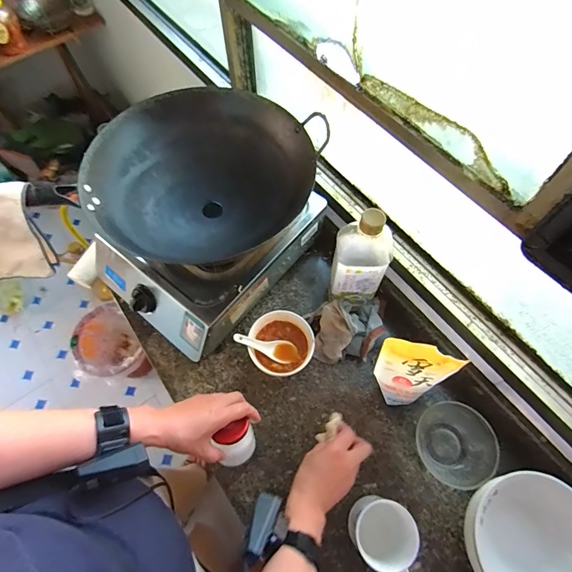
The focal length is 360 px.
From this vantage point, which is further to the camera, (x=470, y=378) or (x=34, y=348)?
(x=34, y=348)

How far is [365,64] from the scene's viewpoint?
0.475m

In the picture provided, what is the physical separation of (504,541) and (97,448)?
54.5 cm

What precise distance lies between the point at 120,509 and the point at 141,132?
56.1cm

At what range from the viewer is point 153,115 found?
2.020 feet

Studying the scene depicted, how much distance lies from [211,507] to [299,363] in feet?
3.176

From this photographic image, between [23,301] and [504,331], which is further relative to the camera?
[23,301]

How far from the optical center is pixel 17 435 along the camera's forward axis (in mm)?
372

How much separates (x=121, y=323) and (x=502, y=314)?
3.994 ft

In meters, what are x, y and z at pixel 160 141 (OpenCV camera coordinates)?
(-0.220, -0.254, 0.631)

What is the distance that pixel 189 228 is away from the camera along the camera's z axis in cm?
59.6

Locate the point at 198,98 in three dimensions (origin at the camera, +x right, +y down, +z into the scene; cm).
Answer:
(-15.0, -32.3, 61.8)

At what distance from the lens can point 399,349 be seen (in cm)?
50.2

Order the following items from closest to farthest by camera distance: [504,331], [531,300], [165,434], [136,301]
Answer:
[165,434] < [531,300] < [504,331] < [136,301]

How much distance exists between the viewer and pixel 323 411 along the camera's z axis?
0.629 m

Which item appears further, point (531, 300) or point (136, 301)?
point (136, 301)

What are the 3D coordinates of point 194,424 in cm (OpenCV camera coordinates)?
(-12.0, 18.3, 47.4)

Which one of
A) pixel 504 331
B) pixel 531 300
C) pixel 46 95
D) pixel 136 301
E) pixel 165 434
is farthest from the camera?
pixel 46 95

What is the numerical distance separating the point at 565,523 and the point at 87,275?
0.871 m

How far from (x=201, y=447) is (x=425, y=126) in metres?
0.502

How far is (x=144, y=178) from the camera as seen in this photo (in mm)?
630

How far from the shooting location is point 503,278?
0.536 m

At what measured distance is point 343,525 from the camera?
552mm
